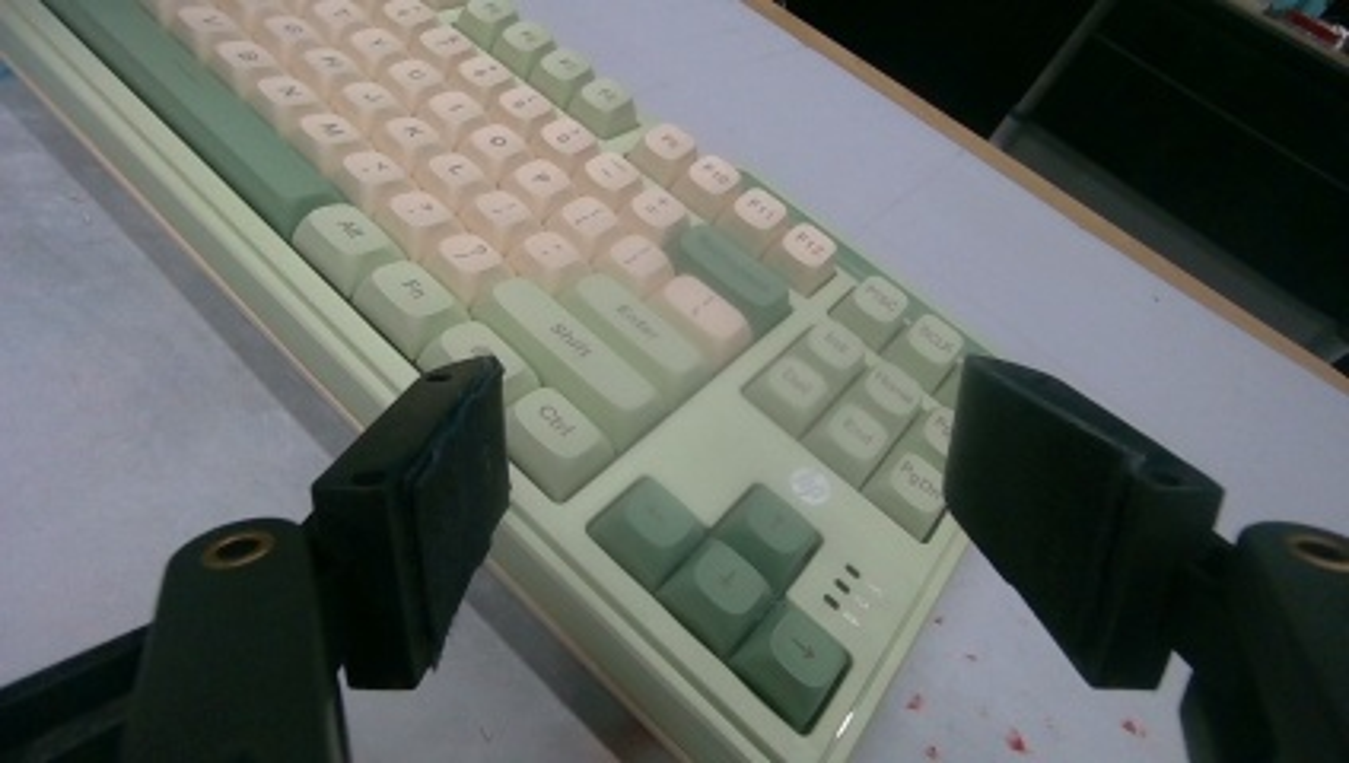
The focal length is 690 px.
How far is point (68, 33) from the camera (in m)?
0.187
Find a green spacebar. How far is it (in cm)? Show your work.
Location: (198, 106)
Edges: (170, 123), (215, 78)
Apparent span = sqrt((215 - 170)**2 + (123 - 78)**2) = 64 px
Real span ~ 1.7 cm
Distance = focal length * real span / apparent span = 690 * 1.7 / 64 = 18.3 cm
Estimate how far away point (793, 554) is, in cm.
14.5
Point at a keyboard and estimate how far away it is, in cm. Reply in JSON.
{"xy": [424, 182], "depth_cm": 18.7}
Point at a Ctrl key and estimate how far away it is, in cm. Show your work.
Location: (558, 449)
Edges: (514, 404), (588, 478)
Apparent span = sqrt((588 - 514)**2 + (478 - 404)**2) = 105 px
Real span ~ 2.2 cm
Distance = focal length * real span / apparent span = 690 * 2.2 / 105 = 14.5 cm
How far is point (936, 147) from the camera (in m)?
0.395
